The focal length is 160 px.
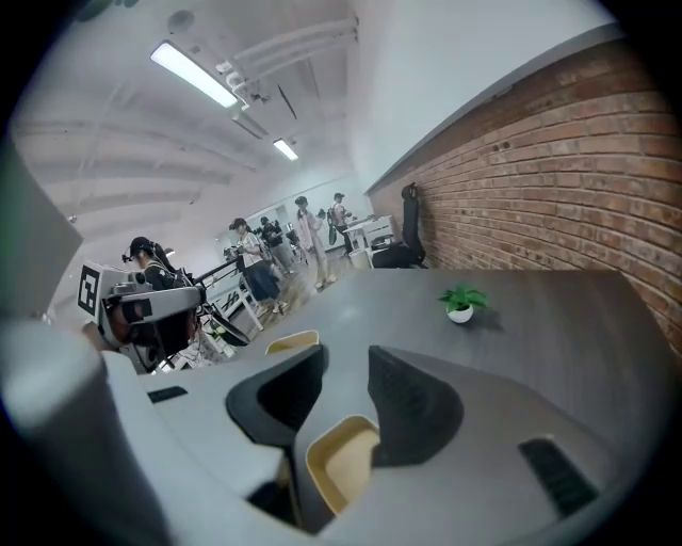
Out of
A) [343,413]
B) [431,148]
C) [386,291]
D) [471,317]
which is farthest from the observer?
[431,148]

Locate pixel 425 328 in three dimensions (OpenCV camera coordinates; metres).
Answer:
(0.198, 0.153, 0.364)

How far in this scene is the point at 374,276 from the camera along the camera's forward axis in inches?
29.33

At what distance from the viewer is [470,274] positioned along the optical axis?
48.1 centimetres

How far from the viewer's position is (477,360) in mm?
232

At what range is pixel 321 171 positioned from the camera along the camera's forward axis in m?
4.179

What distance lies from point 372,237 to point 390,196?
1.081m

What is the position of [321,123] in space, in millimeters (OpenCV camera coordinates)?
(-536, -3070, 2691)

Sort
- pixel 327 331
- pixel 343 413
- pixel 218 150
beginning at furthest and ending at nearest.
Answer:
1. pixel 218 150
2. pixel 327 331
3. pixel 343 413

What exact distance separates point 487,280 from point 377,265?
1370 mm

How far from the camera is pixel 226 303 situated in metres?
2.946

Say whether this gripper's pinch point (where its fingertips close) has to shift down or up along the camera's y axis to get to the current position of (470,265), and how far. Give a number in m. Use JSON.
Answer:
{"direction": "up", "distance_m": 0.077}

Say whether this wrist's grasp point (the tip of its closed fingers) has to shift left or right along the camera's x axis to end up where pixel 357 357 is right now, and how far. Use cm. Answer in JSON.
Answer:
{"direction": "right", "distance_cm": 3.3}

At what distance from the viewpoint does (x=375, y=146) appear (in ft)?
6.174

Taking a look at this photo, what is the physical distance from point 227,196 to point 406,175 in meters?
4.750

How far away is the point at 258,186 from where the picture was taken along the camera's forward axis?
399.5cm

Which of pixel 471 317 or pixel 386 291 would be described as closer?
pixel 471 317

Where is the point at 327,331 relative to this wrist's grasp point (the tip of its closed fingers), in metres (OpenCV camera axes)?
(-0.053, 0.148, 0.383)

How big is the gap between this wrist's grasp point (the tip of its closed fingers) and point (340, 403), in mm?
264

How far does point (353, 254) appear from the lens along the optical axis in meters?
2.681

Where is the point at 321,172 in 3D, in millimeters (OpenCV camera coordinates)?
(-728, -2760, 4190)

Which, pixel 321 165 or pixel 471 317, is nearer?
pixel 471 317

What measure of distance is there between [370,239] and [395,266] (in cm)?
54.9

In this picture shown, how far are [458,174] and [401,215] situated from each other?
155.8 centimetres

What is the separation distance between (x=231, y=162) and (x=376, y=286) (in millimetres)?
4835

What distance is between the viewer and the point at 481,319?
312 millimetres
